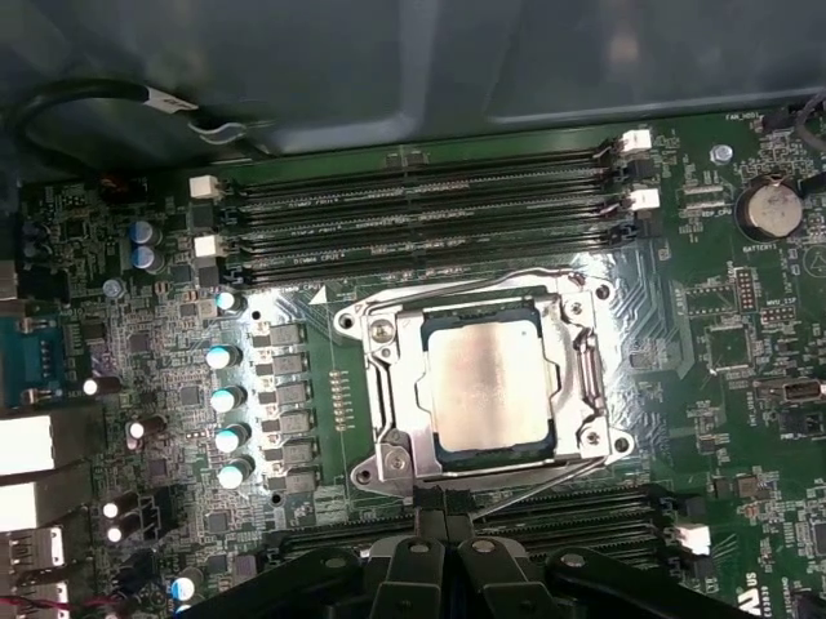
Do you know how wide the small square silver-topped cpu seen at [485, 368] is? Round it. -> around 0.04 m
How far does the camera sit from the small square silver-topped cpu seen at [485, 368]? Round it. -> around 0.18 m
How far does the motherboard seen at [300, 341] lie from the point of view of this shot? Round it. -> around 0.18 m
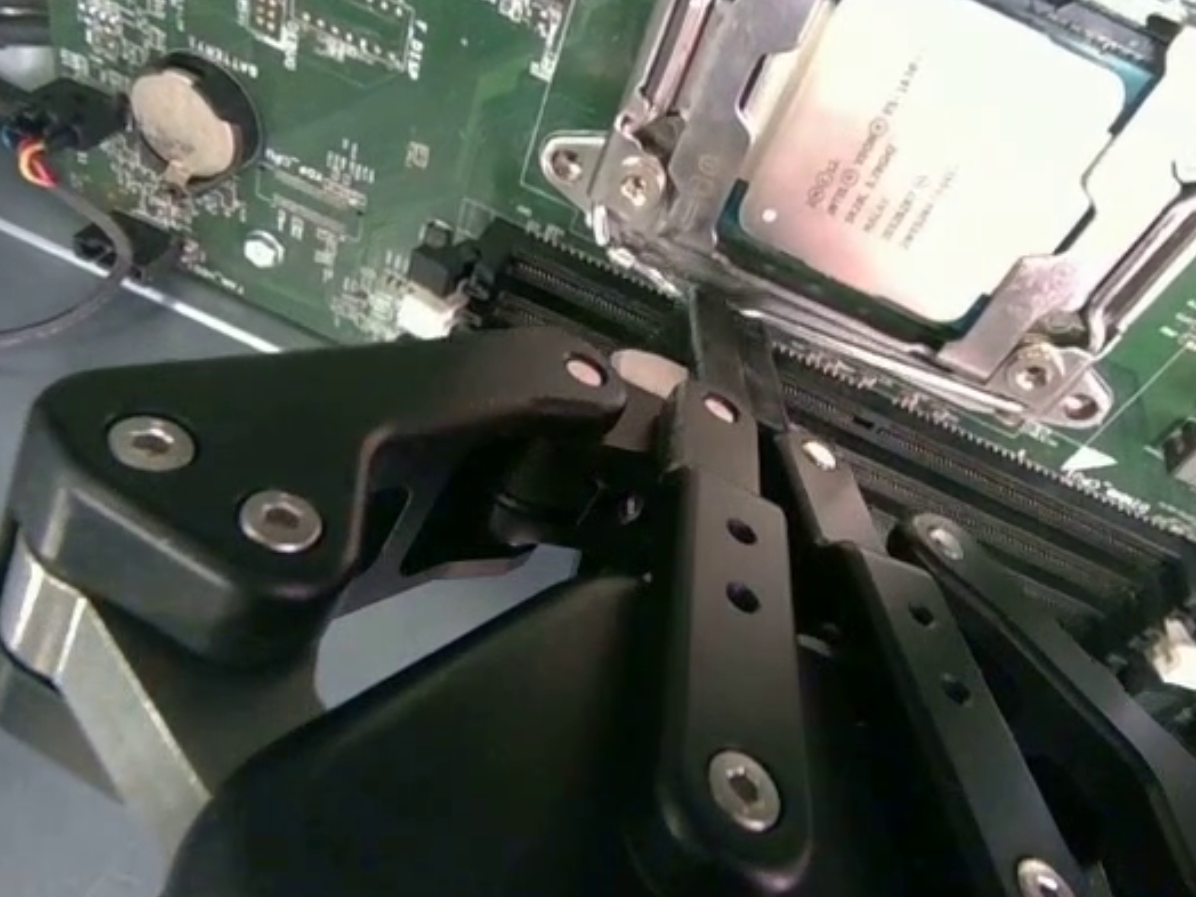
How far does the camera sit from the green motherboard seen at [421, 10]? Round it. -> around 0.14 m
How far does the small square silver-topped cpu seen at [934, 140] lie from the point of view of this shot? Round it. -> around 0.12 m
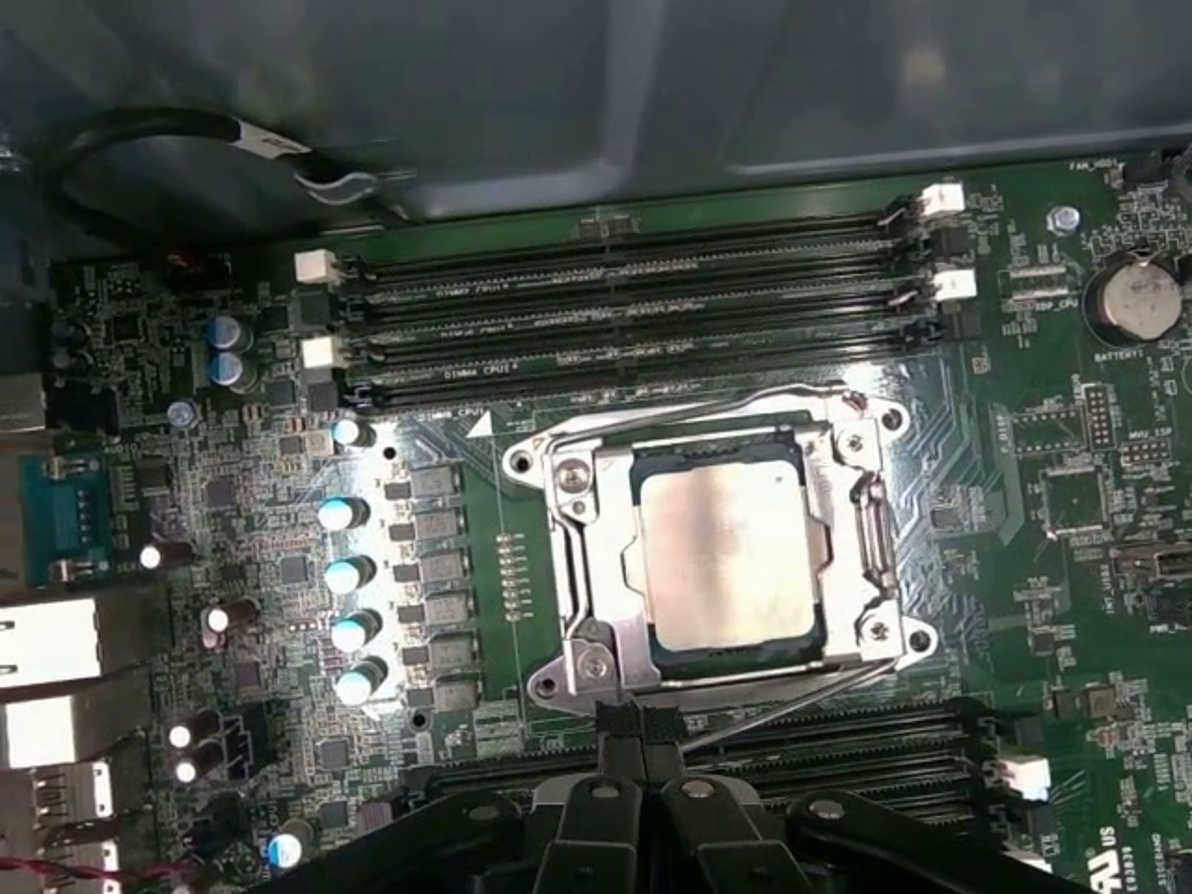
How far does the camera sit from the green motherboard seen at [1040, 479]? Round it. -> around 0.19 m
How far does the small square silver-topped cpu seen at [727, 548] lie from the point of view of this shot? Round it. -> around 0.18 m
